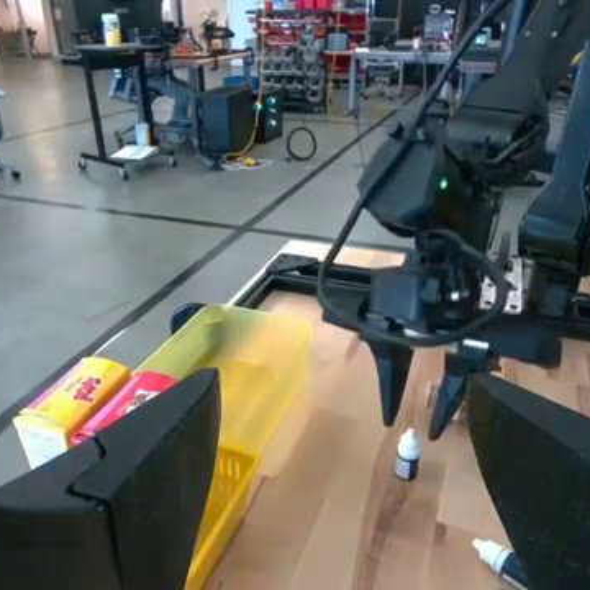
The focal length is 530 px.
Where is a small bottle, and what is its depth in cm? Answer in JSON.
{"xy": [407, 466], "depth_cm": 44.1}
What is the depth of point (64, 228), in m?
3.253
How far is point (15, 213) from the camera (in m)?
3.478
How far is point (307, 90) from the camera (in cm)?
543.6
